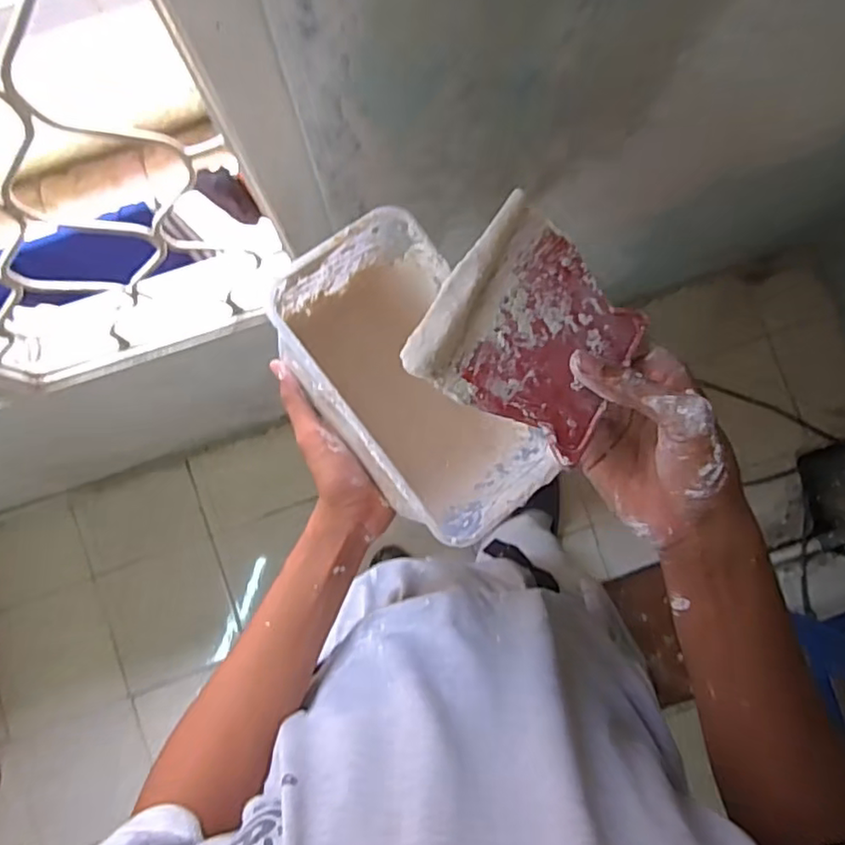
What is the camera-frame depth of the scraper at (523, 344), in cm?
33.3
